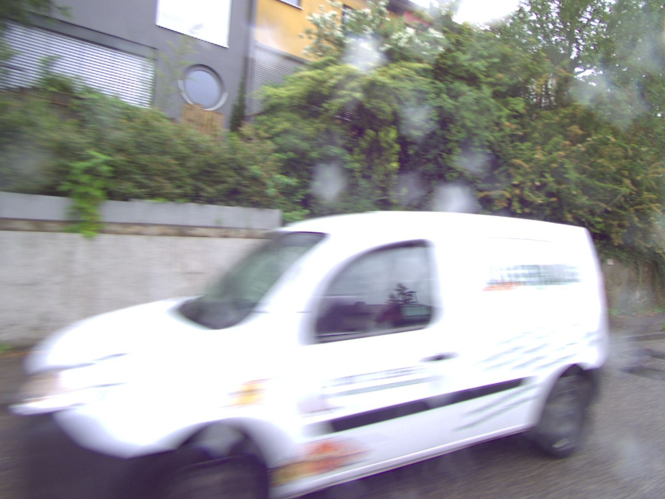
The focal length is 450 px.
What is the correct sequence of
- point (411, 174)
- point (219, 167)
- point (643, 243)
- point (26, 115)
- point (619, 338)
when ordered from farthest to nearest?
point (643, 243) > point (411, 174) > point (219, 167) > point (26, 115) > point (619, 338)

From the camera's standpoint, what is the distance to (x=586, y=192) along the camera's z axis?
10.3 meters

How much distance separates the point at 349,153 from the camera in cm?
885

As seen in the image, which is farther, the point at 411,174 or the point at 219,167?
the point at 411,174

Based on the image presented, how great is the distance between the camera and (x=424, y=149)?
942 cm

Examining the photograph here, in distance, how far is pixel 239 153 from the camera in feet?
25.1

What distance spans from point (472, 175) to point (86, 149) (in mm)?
6890

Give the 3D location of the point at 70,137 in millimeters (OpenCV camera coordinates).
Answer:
(-3636, -1498, 6415)

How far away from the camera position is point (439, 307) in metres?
3.19

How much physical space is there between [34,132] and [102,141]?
3.64 ft

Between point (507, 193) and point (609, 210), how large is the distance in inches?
160

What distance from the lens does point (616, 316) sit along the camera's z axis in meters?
3.68

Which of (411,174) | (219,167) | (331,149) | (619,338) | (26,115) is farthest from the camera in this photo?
(411,174)

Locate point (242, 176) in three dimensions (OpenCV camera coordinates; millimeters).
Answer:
(-1518, -1183, 7683)

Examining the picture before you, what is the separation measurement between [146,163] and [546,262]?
19.1ft

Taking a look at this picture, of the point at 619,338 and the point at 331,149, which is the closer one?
the point at 619,338

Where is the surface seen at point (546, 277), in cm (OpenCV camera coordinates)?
(161, 20, 334)

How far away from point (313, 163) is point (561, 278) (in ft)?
19.7

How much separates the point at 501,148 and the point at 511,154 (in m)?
0.47

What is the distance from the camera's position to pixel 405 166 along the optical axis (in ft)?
29.9

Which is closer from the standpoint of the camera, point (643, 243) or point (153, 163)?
point (153, 163)

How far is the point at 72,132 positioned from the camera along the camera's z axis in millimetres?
6542

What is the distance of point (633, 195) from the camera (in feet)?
35.6
